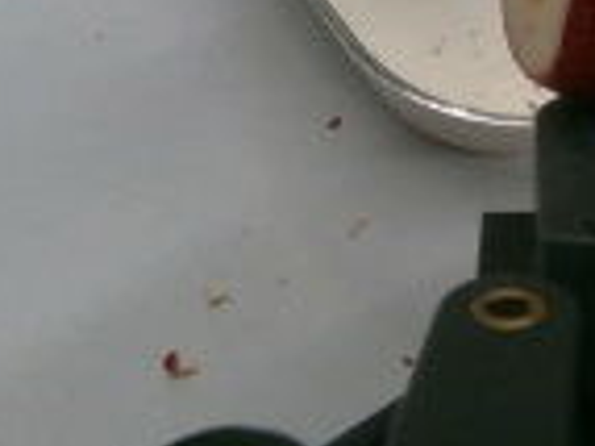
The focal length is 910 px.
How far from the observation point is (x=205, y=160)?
5.93 inches

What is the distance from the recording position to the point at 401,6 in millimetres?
163

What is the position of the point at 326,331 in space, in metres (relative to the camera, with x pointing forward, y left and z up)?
(0.136, -0.005, -0.015)

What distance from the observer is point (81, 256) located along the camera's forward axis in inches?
5.62

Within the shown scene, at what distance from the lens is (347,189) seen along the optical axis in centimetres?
14.7

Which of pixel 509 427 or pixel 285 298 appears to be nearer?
pixel 509 427

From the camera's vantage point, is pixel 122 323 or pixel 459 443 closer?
pixel 459 443

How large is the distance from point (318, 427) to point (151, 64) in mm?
68

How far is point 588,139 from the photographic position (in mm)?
86

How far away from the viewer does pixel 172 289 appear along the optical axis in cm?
14.0

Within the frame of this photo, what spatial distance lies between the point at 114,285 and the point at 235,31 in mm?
50

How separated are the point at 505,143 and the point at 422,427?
8.7 centimetres

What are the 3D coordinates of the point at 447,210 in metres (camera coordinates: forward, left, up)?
(0.145, -0.024, 0.002)

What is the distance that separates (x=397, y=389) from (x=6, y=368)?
0.052 m

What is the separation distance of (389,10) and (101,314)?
0.230 ft

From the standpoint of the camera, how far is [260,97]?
156mm

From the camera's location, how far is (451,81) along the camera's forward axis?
154 mm

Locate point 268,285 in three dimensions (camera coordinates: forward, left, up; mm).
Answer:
(139, 3, -9)

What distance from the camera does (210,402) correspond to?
0.431 ft
